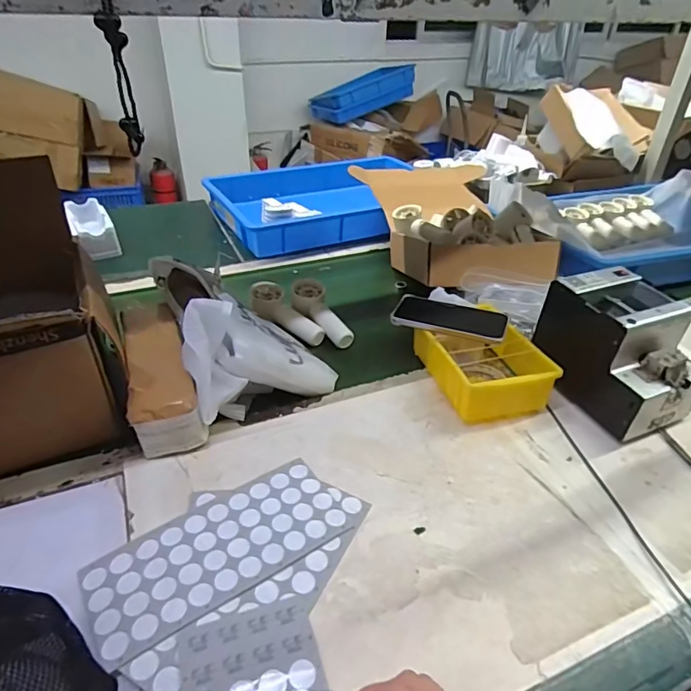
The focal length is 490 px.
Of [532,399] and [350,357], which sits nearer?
[532,399]

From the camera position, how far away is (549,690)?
406mm

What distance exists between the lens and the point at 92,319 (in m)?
0.530

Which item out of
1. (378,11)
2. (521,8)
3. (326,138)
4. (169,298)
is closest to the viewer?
(378,11)

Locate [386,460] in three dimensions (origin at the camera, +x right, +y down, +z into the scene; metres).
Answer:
(0.048, 0.137, 0.590)

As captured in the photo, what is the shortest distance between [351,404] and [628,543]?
0.347 m

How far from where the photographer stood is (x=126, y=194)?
2.478m

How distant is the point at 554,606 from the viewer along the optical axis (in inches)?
18.16

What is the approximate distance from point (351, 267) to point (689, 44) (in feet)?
3.127

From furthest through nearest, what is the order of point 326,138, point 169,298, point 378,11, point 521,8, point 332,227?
point 326,138 → point 332,227 → point 169,298 → point 521,8 → point 378,11

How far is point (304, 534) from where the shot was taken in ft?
1.654

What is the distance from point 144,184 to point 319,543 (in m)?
2.586

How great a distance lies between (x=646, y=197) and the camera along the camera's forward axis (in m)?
1.234

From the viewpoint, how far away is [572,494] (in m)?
0.564

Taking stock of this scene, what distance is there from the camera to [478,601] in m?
0.461

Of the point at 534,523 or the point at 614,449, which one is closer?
the point at 534,523

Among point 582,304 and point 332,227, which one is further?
point 332,227

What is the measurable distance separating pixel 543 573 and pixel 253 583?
282 millimetres

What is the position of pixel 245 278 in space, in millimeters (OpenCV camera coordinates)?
(-198, -133, 981)

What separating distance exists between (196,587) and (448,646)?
231mm

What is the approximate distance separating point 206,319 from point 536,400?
424 millimetres

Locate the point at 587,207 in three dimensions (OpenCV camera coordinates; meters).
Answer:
(0.574, -0.328, 1.174)

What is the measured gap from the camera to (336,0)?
1.429ft
